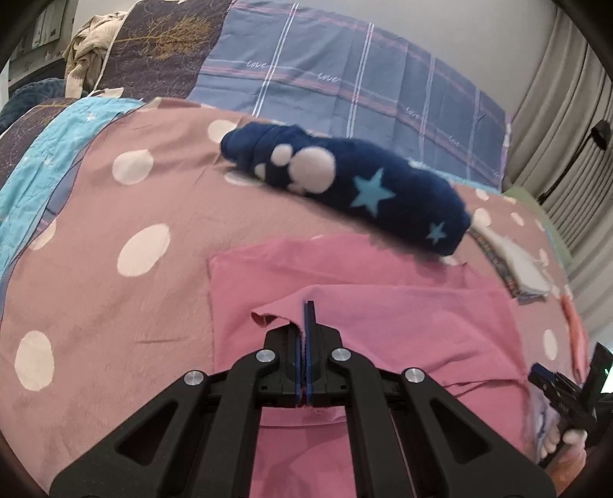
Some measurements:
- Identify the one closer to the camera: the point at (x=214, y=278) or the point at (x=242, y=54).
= point at (x=214, y=278)
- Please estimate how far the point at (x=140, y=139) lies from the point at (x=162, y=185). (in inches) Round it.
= 5
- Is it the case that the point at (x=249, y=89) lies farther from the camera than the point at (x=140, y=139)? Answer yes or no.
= Yes.
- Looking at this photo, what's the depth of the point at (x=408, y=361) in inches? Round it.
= 7
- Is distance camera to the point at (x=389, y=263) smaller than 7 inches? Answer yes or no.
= No.
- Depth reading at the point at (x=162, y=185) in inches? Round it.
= 11
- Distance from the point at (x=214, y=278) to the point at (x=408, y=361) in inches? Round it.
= 7
